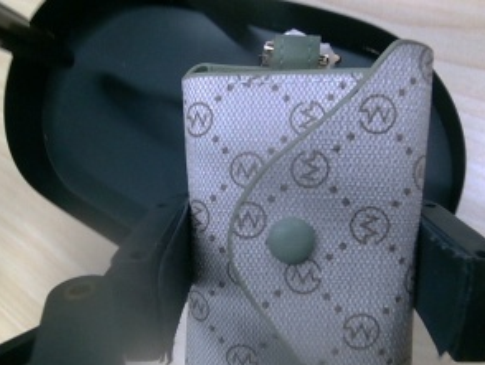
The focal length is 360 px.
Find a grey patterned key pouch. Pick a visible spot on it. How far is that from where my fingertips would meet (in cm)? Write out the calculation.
Where the fingertips would meet: pixel (288, 218), depth ≈ 11.2 cm
Grey patterned key pouch: pixel (307, 248), depth ≈ 7.8 cm
Ahead = object depth - fingertip depth = 7.8 - 11.2 = -3.4 cm
Right of the fingertips ≈ 0.2 cm
Down from the fingertips ≈ 0.5 cm
Total distance = √(ahead² + right² + down²) = √((-3.4)² + 0.2² + 0.5²) = 3.4 cm
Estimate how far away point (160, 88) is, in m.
0.234
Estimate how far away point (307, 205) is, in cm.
7.8
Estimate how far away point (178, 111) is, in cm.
22.7
